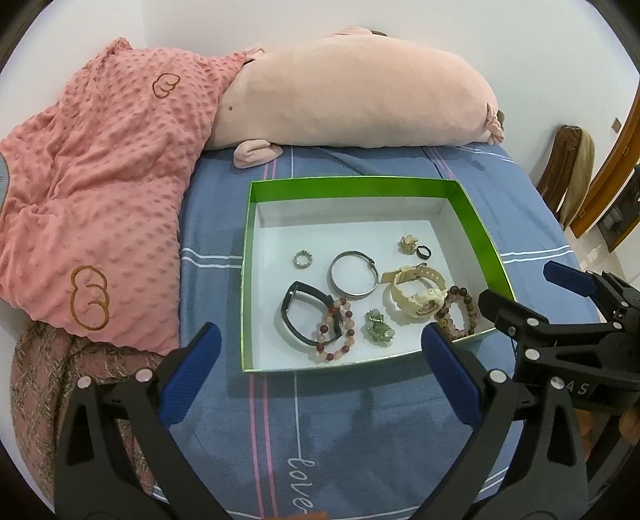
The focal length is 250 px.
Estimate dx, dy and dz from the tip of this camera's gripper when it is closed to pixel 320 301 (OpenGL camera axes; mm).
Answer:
(1, -16, -141)

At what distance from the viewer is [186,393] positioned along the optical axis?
0.074 metres

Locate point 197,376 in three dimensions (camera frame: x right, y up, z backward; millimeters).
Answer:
(-51, -51, -86)

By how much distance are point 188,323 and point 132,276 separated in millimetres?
85

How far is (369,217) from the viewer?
33.4 centimetres

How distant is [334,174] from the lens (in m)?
0.389

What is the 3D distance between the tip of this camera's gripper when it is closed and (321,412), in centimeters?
14.4

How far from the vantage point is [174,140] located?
0.916 feet

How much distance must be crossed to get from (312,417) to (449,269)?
0.251 meters

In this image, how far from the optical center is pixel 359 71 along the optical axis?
0.324 metres

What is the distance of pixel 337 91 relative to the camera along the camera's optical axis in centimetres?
33.7

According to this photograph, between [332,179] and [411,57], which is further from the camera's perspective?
[411,57]

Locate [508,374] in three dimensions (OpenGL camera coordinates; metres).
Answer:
(0.246, -0.154, -0.222)

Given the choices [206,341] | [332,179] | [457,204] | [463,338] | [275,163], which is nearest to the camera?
[206,341]

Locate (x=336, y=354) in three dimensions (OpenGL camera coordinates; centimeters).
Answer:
(1.7, -10.1, -23.8)

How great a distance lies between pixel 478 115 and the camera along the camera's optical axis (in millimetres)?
362

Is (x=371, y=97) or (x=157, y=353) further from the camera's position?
(x=371, y=97)

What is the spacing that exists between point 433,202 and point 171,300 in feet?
1.179

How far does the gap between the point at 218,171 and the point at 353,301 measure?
1.024 feet

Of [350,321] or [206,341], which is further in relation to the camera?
[350,321]

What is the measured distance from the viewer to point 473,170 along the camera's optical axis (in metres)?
0.435

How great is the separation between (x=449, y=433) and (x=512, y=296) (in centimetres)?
16.7

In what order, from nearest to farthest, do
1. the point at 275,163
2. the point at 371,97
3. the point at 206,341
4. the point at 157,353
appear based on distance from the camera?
the point at 206,341, the point at 157,353, the point at 371,97, the point at 275,163

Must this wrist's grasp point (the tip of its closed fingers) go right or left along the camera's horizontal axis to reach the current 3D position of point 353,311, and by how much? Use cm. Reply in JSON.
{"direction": "right", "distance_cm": 3.7}

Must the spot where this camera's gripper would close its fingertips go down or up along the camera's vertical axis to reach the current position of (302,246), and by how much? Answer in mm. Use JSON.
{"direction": "up", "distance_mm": 47}

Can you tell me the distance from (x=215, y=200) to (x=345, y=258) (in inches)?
8.45

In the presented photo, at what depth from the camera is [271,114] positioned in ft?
1.160
